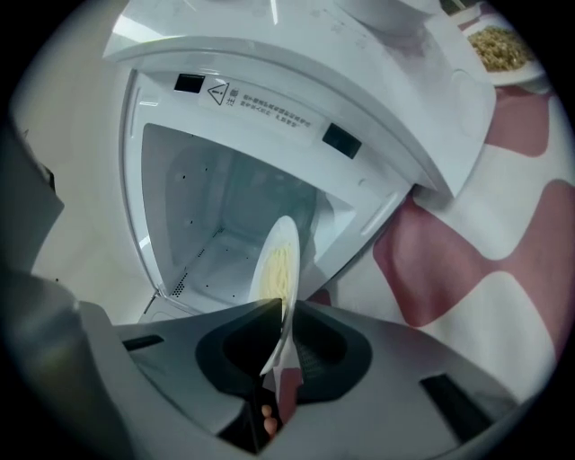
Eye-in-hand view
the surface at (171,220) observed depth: 14 cm
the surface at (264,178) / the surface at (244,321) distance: 31 cm
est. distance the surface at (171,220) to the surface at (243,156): 22 cm
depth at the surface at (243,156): 29 cm
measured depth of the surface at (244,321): 6 cm
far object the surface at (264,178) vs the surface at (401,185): the surface at (264,178)
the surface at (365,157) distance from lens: 6 cm
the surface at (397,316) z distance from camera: 7 cm
